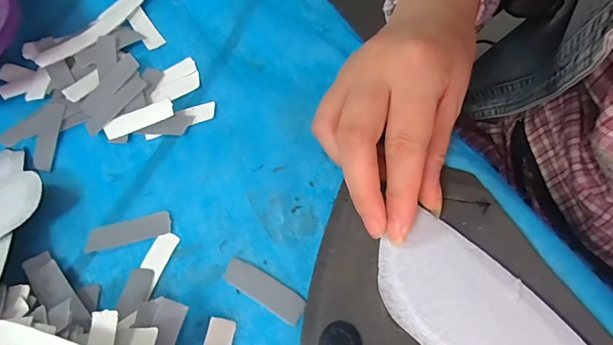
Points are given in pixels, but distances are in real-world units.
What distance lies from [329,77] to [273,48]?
0.156ft

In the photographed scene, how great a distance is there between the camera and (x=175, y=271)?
204 mm

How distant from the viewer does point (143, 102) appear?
24.7 centimetres

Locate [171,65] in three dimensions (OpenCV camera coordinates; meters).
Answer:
(-0.094, -0.074, 0.267)

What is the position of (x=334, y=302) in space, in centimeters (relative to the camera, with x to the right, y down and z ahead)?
(1.3, 6.2, 18.5)

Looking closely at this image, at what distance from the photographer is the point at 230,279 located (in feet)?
0.659

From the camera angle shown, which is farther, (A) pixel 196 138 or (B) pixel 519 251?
(A) pixel 196 138

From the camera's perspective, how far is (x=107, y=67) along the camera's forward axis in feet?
0.856

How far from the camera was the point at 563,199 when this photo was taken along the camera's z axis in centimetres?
32.4

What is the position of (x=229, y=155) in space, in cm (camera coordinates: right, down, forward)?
(-4.5, -1.0, 22.8)

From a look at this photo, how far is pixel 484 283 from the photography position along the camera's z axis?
180mm

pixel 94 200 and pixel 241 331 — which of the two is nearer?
pixel 241 331

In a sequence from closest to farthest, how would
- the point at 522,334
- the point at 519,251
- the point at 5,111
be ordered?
the point at 522,334, the point at 519,251, the point at 5,111

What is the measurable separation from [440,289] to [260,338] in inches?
3.49

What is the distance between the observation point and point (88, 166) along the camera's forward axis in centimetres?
23.6

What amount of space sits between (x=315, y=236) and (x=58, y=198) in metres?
0.154

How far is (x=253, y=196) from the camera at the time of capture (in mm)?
216

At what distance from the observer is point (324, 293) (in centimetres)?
18.9

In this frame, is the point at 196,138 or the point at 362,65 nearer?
the point at 362,65

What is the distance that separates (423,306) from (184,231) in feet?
0.425

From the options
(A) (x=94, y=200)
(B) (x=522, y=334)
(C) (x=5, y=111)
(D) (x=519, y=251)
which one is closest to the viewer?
(B) (x=522, y=334)

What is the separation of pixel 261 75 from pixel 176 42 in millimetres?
70

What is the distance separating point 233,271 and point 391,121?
0.364ft
